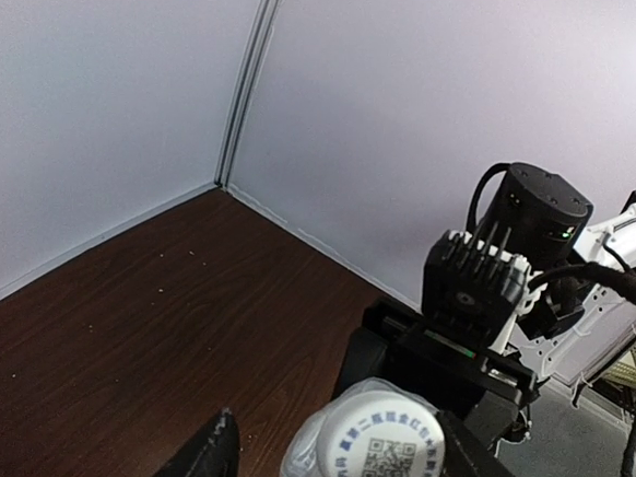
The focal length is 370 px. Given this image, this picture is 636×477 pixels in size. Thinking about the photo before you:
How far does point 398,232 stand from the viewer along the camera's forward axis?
755mm

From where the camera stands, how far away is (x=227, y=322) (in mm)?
574

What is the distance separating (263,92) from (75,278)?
1.787ft

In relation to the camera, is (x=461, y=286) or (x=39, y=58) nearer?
(x=461, y=286)

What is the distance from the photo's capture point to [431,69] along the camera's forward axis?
23.52 inches

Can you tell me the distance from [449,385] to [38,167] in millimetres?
584

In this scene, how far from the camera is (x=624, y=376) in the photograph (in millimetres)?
726

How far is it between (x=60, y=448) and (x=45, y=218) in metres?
0.354

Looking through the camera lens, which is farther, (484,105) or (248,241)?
(248,241)

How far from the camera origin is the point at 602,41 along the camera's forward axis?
1.401 ft

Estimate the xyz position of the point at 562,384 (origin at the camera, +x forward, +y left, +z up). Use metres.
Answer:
(0.675, -0.562, -0.338)

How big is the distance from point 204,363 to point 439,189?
51.7 centimetres

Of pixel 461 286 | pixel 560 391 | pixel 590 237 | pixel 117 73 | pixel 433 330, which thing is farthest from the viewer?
pixel 560 391

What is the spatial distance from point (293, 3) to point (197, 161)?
40.5 cm

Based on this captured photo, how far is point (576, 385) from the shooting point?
26.15 inches

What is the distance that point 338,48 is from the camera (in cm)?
66.0

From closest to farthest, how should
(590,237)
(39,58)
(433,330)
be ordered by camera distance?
(433,330), (590,237), (39,58)

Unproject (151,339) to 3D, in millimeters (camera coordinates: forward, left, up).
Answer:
(496, 248, -149)

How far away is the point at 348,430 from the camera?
0.232ft

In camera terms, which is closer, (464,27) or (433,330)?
(433,330)

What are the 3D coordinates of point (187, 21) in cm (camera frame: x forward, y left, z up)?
(54.0, 23.1, 37.8)

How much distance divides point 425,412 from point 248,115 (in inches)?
32.81

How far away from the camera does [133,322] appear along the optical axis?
507mm
